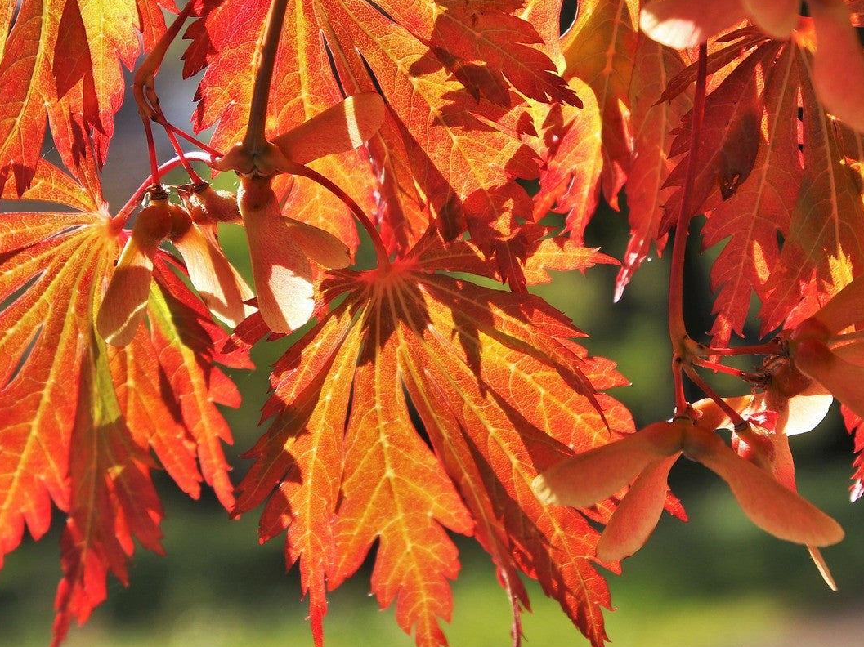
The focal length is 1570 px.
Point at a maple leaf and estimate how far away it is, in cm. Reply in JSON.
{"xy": [388, 54], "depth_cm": 29.2}
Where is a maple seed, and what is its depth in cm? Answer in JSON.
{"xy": [650, 460], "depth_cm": 23.3}
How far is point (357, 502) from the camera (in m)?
0.306
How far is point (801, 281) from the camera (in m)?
0.290
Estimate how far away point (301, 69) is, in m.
0.304
